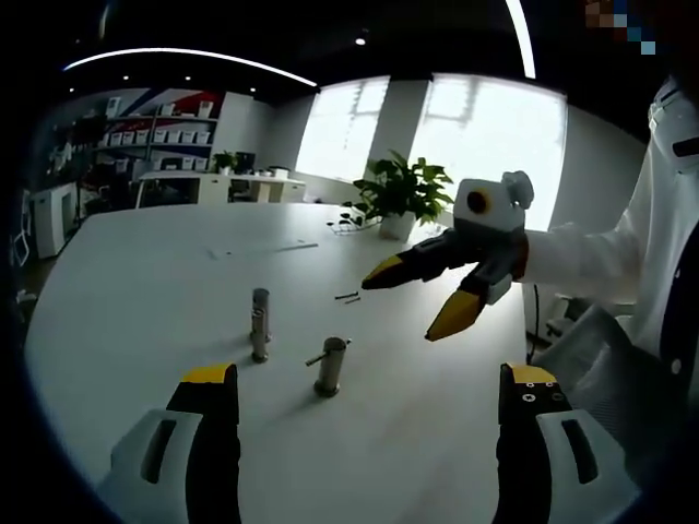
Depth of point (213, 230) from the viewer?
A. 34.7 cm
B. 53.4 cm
B

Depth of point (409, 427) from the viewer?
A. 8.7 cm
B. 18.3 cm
B

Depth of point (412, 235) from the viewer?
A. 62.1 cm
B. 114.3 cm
B

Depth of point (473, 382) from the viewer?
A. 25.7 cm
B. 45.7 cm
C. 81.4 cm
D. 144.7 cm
A

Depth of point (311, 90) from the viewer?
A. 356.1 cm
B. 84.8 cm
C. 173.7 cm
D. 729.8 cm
A

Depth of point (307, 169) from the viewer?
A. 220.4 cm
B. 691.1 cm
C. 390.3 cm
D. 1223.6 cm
C

